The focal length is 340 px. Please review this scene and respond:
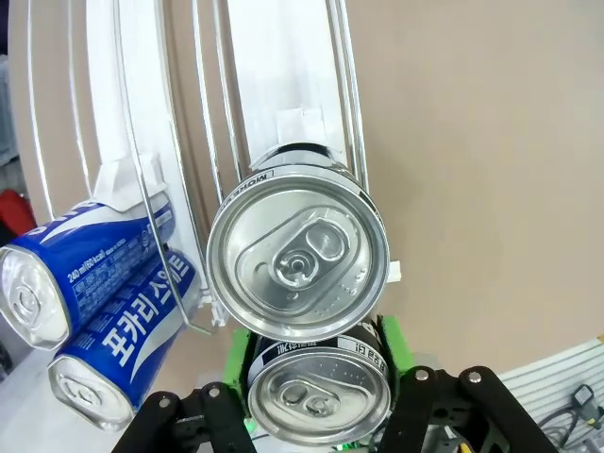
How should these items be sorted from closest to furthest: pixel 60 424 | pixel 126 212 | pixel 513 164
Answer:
pixel 126 212, pixel 513 164, pixel 60 424

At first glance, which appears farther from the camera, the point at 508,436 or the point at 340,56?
the point at 340,56

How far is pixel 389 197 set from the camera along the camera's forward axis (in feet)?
0.792

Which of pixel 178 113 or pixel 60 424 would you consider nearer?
pixel 178 113

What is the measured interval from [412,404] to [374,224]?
5.4 centimetres

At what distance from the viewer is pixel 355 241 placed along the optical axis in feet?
0.310

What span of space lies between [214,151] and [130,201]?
0.072 meters

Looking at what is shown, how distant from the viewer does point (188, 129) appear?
22.1 centimetres

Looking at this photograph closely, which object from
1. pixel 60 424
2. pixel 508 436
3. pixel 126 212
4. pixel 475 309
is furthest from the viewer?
pixel 60 424

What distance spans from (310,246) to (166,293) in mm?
139

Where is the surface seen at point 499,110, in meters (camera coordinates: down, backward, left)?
(-0.100, -0.217, -0.144)

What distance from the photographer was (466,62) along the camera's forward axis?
0.673 ft

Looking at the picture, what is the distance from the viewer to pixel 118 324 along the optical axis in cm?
15.3

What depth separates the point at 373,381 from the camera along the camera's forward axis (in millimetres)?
109

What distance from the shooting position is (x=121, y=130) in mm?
217

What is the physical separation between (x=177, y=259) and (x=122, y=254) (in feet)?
0.244

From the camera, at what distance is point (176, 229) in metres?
0.242

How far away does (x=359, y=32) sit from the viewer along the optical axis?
20.1 cm

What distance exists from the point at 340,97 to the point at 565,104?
0.637 ft

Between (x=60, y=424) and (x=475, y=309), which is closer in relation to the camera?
(x=475, y=309)

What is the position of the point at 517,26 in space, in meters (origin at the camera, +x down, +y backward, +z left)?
(-0.169, -0.191, -0.162)

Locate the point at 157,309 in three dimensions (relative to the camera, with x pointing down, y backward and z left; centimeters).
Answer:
(3.8, -18.2, 8.8)

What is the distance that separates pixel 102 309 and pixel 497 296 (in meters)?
0.301
